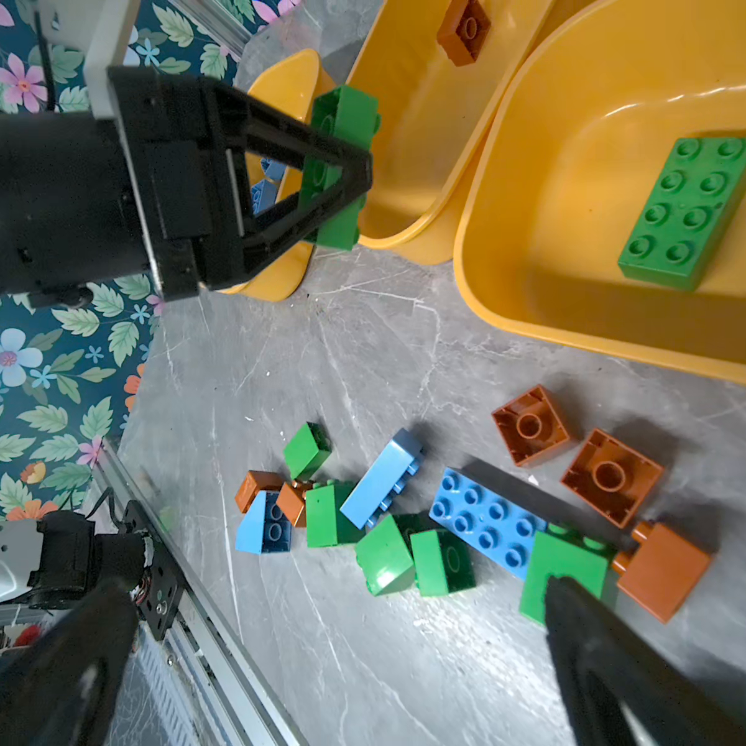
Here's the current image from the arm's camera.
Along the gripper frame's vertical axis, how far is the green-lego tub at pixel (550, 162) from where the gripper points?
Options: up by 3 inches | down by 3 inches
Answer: up by 3 inches
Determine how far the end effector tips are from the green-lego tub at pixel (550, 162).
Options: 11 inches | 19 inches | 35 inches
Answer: 11 inches
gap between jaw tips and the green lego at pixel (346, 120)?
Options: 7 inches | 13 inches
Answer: 7 inches
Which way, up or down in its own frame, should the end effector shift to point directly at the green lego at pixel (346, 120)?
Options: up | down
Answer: up
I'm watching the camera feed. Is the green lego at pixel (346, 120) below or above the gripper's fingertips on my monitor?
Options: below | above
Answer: above
